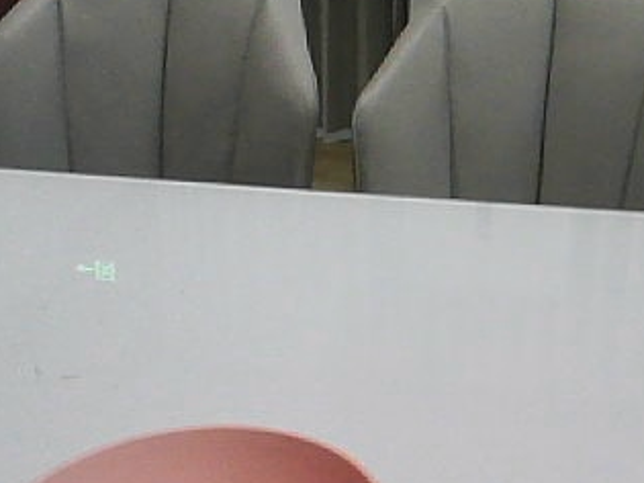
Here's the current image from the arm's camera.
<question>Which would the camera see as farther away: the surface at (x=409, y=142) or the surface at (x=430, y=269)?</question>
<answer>the surface at (x=409, y=142)</answer>
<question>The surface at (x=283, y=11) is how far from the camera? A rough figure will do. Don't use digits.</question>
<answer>one hundred thirty-eight centimetres</answer>
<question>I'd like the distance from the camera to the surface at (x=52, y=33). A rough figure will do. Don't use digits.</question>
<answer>one hundred forty-three centimetres</answer>
